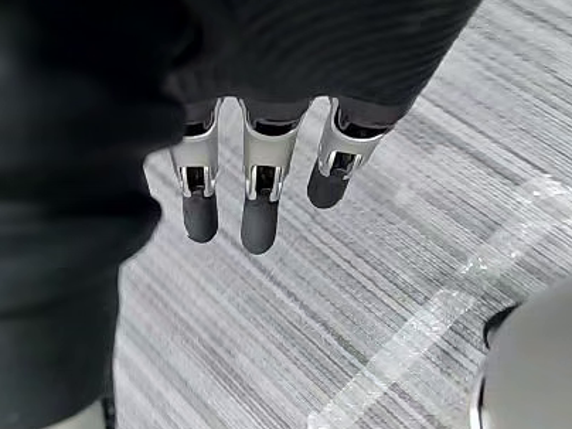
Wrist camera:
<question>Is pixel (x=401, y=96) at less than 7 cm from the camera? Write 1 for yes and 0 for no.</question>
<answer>0</answer>
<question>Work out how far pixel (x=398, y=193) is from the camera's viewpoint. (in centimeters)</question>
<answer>about 55.9 cm</answer>
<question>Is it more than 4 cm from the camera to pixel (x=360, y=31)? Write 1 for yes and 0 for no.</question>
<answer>1</answer>
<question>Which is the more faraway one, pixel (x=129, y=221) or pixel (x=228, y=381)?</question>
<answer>pixel (x=228, y=381)</answer>
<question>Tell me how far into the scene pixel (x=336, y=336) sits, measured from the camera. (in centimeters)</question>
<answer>about 56.7 cm</answer>
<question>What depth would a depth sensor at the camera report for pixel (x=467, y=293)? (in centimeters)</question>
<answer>about 52.4 cm</answer>
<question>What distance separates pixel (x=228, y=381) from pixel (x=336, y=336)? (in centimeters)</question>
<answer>about 17.9 cm</answer>
